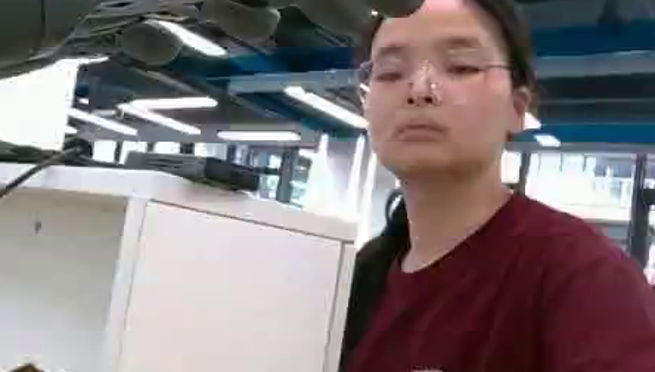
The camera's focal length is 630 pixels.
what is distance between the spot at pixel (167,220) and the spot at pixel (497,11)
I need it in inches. 14 inches
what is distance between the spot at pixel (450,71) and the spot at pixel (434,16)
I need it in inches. 2 inches
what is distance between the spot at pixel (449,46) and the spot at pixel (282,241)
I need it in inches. 9 inches
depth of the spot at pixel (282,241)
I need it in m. 0.38 meters
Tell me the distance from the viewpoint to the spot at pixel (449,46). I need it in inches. 21 inches
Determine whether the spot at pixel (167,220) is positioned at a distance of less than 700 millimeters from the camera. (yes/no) yes
